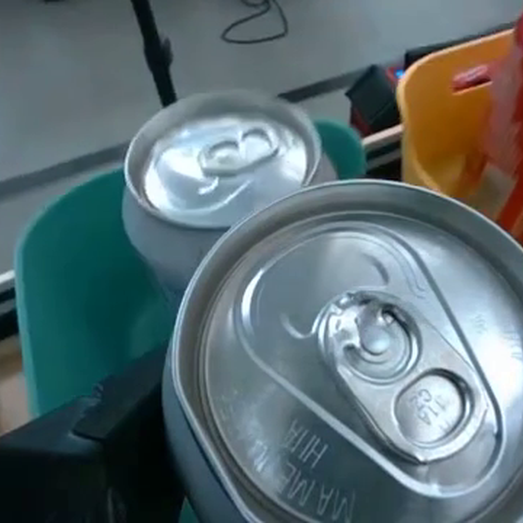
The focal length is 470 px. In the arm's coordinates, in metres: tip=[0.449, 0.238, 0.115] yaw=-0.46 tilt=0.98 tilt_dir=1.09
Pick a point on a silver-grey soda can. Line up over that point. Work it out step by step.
Silver-grey soda can: pixel (374, 349)
Where the gripper would land: (348, 348)
Error right in the picture ≈ -0.001 m
Error up in the picture ≈ -0.017 m
Picture right, in the arm's axes = (cos(yaw), sin(yaw)) = (cos(-0.46), sin(-0.46)) = (0.896, -0.444)
Picture up, in the arm's axes = (-sin(yaw), cos(yaw)) = (0.444, 0.896)
Move = error right * picture right + error up * picture up = -0.001 * (0.896, -0.444) + (-0.017) * (0.444, 0.896) = (-0.008, -0.015) m
Goal = tip + move = (0.449, 0.238) + (-0.008, -0.015) = (0.441, 0.223) m
Length of the move = sqrt((-0.008)^2 + (-0.015)^2) = 0.017 m
Lined up before the move (within 0.02 m)? 0.017 < 0.02, so yes
